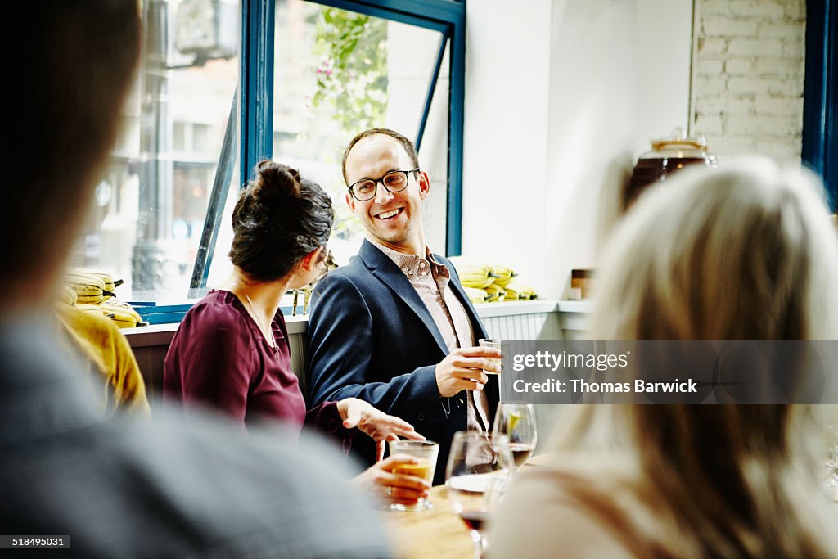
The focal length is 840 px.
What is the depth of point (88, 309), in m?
2.139
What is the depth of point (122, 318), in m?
2.229
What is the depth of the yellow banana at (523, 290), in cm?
360.2
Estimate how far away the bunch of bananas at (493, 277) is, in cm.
346.1
